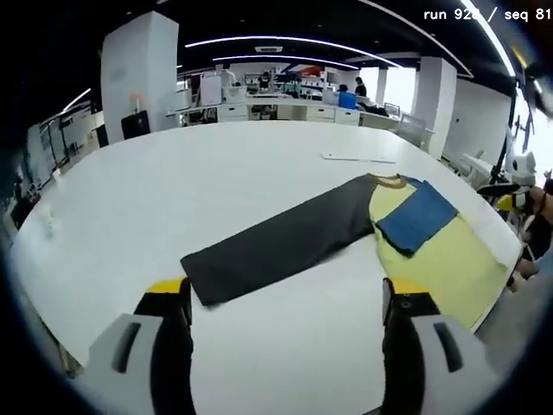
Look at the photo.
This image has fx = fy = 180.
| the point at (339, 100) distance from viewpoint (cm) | 239.2 |
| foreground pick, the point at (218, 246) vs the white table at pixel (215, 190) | point at (218, 246) |
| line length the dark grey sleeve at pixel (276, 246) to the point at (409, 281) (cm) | 19.3 |
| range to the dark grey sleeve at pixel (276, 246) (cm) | 25.9 |
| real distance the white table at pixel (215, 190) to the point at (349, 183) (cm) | 30.4 |
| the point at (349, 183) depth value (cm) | 41.0 |
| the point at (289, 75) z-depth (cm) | 484.4 |
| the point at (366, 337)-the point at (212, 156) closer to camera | point at (366, 337) |
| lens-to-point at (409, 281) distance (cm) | 8.9 |
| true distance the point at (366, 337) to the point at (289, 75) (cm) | 636.3 |
